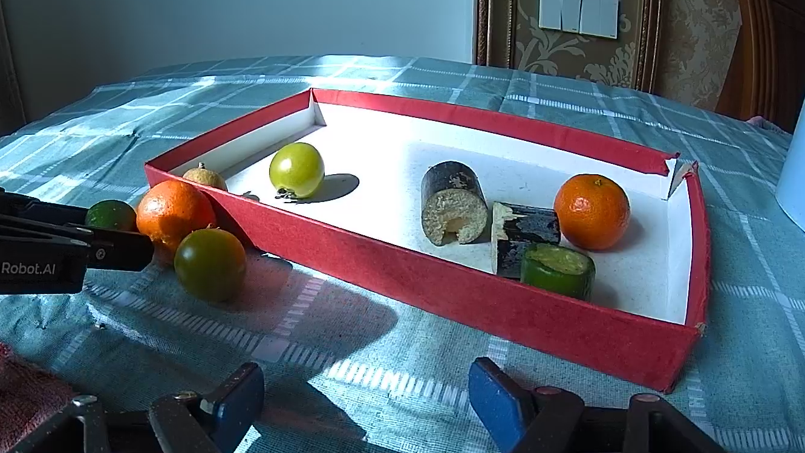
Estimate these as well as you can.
(1) If a banner gradually covered the image from the top down, which of the yellow-green tomato at 296,164 or the green lime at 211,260 would be hidden first?
Solution: the yellow-green tomato
(2) To turn away from the green lime, should the wrist camera pan left or right?
Solution: right
